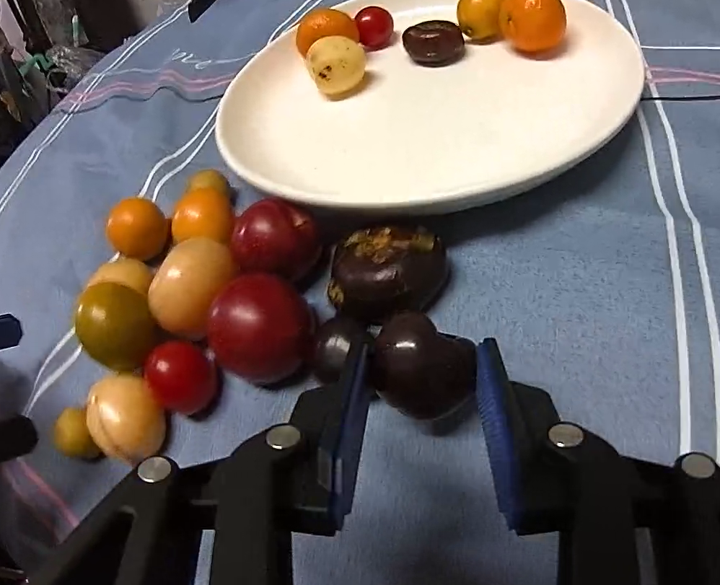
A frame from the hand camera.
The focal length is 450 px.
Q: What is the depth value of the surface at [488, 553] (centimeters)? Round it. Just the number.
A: 12
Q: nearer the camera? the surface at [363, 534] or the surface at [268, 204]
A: surface at [363, 534]
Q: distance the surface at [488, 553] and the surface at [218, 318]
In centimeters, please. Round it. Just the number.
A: 12
